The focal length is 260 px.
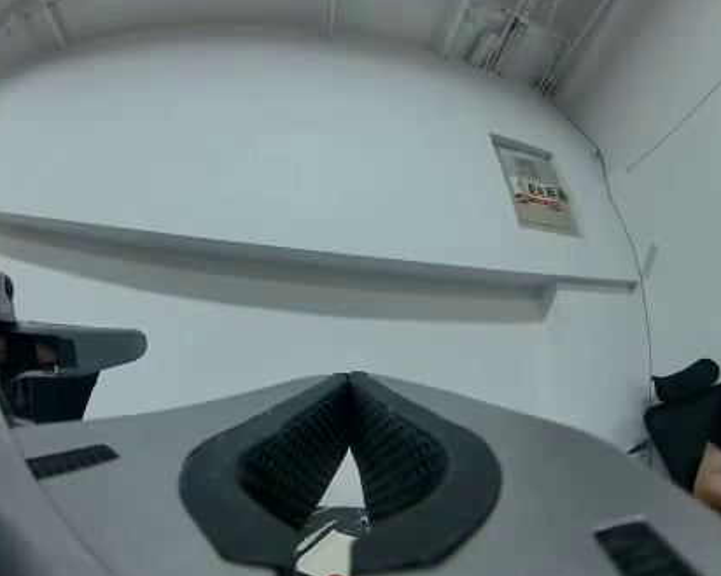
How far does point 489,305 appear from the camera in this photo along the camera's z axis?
1.03m

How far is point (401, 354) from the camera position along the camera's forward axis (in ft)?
2.97

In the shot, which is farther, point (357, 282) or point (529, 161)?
point (529, 161)

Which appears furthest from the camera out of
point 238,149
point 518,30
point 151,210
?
point 518,30

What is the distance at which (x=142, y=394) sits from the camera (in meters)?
0.69

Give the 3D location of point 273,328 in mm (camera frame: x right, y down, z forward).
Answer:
(-279, 135, 839)

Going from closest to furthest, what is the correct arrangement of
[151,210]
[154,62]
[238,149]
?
[151,210] < [238,149] < [154,62]

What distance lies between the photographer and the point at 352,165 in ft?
2.93

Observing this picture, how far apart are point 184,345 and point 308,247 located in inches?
20.33

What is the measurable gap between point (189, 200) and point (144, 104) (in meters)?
0.69

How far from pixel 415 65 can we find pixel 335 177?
1108mm

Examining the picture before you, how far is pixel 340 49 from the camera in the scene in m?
1.16

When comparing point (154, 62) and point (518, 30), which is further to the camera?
point (518, 30)

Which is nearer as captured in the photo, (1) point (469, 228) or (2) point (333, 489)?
(2) point (333, 489)

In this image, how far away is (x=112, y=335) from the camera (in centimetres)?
14.6

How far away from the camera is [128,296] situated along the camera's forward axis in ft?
2.45

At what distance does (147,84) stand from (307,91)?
0.84 meters

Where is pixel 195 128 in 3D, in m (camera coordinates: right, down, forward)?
(-0.657, -0.611, 0.812)

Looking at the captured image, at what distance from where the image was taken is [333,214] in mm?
815

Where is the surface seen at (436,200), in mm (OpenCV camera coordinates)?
(284, -316, 920)

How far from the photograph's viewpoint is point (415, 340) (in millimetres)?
929

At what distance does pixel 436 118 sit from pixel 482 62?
0.97 metres

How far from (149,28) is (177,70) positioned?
903 mm
